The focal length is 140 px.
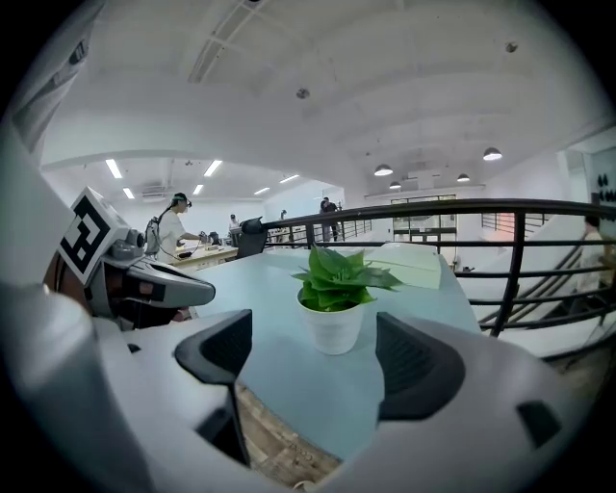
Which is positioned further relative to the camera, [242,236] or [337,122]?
[337,122]

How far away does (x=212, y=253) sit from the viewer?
1499 millimetres

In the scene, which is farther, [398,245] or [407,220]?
[407,220]

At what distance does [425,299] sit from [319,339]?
0.935 ft

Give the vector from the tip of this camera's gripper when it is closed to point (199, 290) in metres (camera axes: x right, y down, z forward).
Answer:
(-0.117, 0.000, 0.025)

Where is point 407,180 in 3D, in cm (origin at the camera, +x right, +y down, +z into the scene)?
(420.0, -273.7, 543.0)

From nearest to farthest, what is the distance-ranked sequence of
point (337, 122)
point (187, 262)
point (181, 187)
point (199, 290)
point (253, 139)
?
1. point (199, 290)
2. point (187, 262)
3. point (253, 139)
4. point (337, 122)
5. point (181, 187)

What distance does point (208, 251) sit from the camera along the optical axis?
164.9cm

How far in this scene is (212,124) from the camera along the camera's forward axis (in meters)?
1.581

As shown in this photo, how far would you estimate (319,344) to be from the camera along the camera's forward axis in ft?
0.630

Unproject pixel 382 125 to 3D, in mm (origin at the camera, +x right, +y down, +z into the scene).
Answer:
(1997, -3332, 3214)

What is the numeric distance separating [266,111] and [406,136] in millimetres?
4167

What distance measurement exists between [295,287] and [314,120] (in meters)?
4.350

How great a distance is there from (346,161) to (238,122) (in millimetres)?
4157

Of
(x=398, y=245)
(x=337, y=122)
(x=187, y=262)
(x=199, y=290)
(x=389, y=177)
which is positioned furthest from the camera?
(x=389, y=177)

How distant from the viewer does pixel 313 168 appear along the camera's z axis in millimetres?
3704

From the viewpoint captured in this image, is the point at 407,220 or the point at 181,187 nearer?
the point at 181,187

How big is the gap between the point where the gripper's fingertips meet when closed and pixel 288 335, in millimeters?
192

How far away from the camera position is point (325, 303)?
18.0 centimetres

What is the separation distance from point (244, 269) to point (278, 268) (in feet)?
0.643

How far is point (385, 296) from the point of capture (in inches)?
13.53

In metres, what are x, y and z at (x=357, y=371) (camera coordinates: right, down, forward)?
(0.062, 0.177, 0.155)

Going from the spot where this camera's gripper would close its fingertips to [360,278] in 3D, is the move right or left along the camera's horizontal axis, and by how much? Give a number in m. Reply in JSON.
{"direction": "right", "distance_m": 0.074}

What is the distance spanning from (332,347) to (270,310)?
0.207 meters

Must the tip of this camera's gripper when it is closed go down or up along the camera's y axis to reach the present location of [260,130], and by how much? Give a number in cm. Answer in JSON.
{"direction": "up", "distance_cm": 220.4}

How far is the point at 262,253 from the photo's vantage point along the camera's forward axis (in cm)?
115.7

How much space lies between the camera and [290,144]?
9.592 feet
